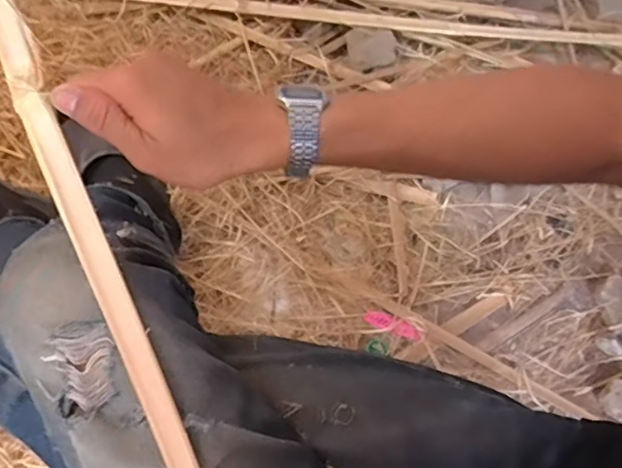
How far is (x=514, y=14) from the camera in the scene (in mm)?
1109

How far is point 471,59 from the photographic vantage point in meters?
1.098

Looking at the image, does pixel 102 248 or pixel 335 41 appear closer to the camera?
pixel 102 248

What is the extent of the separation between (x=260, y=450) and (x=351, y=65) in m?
0.800

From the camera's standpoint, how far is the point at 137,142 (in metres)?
0.364

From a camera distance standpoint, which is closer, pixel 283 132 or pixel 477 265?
pixel 283 132

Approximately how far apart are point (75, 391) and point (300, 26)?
0.879 metres

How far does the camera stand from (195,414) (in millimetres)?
363

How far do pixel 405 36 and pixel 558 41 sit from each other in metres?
0.276

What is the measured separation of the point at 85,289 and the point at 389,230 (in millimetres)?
647

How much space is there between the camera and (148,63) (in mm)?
369

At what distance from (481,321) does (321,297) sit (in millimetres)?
247

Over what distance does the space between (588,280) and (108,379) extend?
812mm

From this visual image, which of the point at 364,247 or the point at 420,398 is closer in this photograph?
the point at 420,398

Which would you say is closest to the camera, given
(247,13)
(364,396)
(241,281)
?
(364,396)

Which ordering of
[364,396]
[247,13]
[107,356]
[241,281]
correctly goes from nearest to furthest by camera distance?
[107,356] < [364,396] < [241,281] < [247,13]

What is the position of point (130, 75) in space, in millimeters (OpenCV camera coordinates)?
(-111, -97, 367)

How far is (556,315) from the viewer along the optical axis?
933 mm

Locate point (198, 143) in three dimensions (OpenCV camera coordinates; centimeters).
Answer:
(-7.0, -5.6, 37.1)

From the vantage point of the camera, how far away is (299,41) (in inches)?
41.64

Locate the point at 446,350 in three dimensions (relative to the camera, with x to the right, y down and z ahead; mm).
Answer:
(199, 172, 889)

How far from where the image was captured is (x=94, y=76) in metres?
0.367

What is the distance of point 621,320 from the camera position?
3.021 ft
